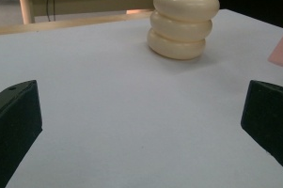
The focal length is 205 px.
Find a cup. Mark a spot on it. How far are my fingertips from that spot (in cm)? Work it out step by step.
Where the fingertips would meet: at (137, 87), depth ≈ 11.2 cm
Cup: at (183, 22), depth ≈ 31.1 cm
Ahead = object depth − fingertip depth = 31.1 − 11.2 = 19.9 cm
Right of the fingertips ≈ 8.8 cm
Down from the fingertips ≈ -9.5 cm
Straight-line distance = √(ahead² + right² + down²) = √(19.9² + 8.8² + (-9.5)²) = 23.7 cm
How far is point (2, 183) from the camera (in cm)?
6.4
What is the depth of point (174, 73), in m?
0.31
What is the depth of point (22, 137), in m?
0.08
